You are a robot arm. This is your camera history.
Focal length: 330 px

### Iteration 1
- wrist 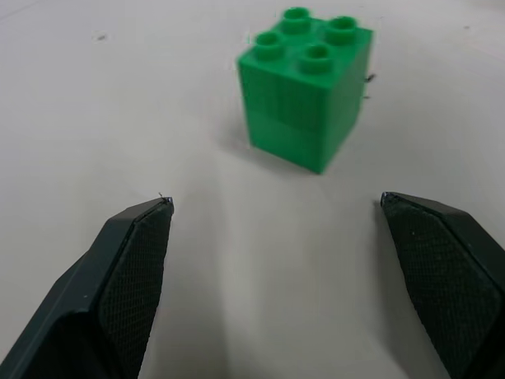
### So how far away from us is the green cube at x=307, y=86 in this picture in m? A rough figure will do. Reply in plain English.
The green cube at x=307, y=86 sits about 0.09 m away.


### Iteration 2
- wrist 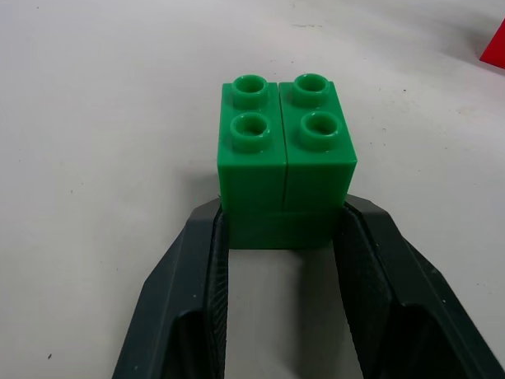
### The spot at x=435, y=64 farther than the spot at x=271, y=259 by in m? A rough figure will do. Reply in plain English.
My estimate is 0.08 m.

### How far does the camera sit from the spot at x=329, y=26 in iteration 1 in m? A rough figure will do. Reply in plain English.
Somewhere near 0.10 m.


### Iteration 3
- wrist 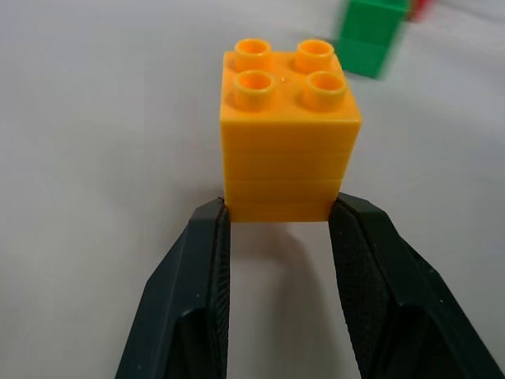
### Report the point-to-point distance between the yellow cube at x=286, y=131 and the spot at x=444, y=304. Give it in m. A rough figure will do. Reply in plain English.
About 0.05 m apart.

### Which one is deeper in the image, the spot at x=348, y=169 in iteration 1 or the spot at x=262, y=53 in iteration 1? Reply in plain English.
The spot at x=348, y=169 in iteration 1, by depth.

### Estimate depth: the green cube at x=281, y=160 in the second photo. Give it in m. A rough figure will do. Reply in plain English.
I'd estimate 0.08 m.

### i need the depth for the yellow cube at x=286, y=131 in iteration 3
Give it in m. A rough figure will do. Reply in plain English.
That's 0.08 m.

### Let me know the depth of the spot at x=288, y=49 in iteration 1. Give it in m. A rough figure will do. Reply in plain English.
Somewhere near 0.10 m.

